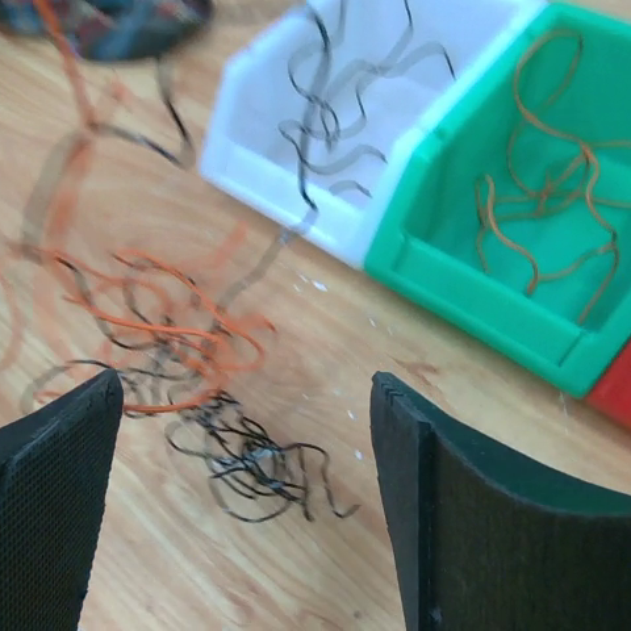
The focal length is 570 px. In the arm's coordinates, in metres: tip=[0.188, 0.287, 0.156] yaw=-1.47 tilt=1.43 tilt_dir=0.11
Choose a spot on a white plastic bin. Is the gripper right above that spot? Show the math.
White plastic bin: pixel (249, 158)
Spot straight below the gripper: (292, 512)
Error right in the picture ≈ -0.017 m
Error up in the picture ≈ 0.185 m
Picture right, in the arm's axes = (cos(yaw), sin(yaw)) = (cos(-1.47), sin(-1.47)) = (0.101, -0.995)
Picture up, in the arm's axes = (-sin(yaw), cos(yaw)) = (0.995, 0.101)
Move = error right · picture right + error up · picture up = -0.017 · (0.101, -0.995) + 0.185 · (0.995, 0.101) = (0.182, 0.036) m
Goal = tip + move = (0.188, 0.287) + (0.182, 0.036) = (0.370, 0.323) m
Distance to move = √(0.182² + 0.036²) = 0.186 m
Lined up (within 0.02 m)? 0.186 ≥ 0.02, so no
